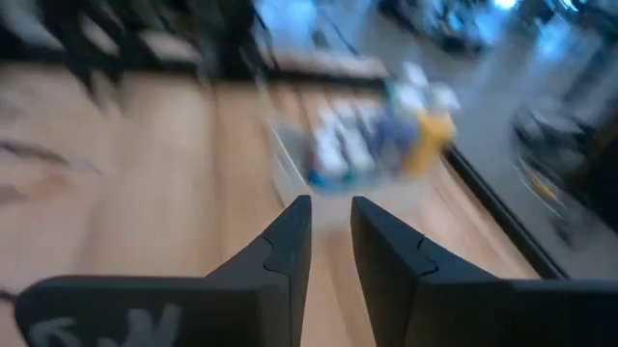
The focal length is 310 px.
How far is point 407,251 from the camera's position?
68mm

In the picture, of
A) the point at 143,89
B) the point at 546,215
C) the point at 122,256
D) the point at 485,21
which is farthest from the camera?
the point at 485,21

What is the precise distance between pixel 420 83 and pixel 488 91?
3532 millimetres

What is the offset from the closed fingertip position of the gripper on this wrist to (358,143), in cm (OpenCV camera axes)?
(4.9, -5.5, 24.7)

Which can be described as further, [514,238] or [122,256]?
[514,238]

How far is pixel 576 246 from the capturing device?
1746mm

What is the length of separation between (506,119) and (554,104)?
0.58 metres

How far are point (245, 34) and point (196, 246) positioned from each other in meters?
0.41

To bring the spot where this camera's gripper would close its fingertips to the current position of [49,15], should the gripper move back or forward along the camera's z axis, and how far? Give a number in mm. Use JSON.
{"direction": "forward", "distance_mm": 110}

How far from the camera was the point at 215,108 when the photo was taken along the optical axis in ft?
1.78

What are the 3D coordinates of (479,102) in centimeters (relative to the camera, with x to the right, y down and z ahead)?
(168.6, -70.6, 302.2)

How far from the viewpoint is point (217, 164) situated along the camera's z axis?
1.438 ft

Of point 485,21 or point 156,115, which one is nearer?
point 156,115

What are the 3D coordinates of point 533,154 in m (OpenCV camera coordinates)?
(1.746, -0.156, 2.378)

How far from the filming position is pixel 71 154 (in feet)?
1.31

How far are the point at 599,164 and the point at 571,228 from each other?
48.2 centimetres

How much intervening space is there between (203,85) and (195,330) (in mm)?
616

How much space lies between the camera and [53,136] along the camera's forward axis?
1.366ft

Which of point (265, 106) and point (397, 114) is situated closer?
point (397, 114)

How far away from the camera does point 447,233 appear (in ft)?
1.39

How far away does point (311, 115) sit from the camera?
584mm

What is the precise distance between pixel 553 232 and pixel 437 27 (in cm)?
331.4

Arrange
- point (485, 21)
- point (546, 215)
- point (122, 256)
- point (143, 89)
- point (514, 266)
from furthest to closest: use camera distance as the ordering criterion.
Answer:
point (485, 21)
point (546, 215)
point (143, 89)
point (514, 266)
point (122, 256)

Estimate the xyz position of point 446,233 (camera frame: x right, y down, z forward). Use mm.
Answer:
(191, 80, 424)

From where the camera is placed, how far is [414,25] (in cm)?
443.0

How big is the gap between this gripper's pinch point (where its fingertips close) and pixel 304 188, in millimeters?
214

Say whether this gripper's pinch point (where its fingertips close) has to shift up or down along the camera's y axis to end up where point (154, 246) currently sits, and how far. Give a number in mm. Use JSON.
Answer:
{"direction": "down", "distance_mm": 57}
